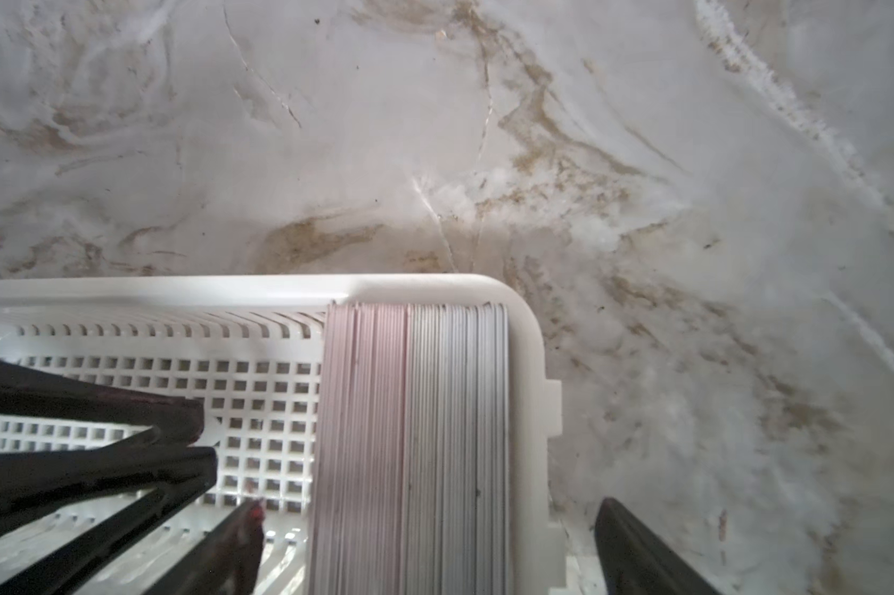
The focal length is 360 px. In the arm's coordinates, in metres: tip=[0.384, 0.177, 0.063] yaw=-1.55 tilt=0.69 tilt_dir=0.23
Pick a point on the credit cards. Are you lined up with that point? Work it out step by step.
Credit cards: pixel (406, 442)
Spot straight below the gripper: (432, 521)
Gap right in the image ≈ -0.004 m
Gap up in the image ≈ 0.020 m
Image right, in the arm's axes = (cos(yaw), sin(yaw)) = (cos(-1.55), sin(-1.55)) = (0.021, -1.000)
Image up, in the arm's axes = (-sin(yaw), cos(yaw)) = (1.000, 0.021)
Move = gap right × image right + gap up × image up = -0.004 × (0.021, -1.000) + 0.020 × (1.000, 0.021) = (0.020, 0.004) m
New position = tip + move = (0.384, 0.177) + (0.020, 0.004) = (0.404, 0.181) m
Length of the move = √(0.020² + 0.004²) = 0.02040 m
Lined up (within 0.02 m)? 0.02040 ≥ 0.02, so no
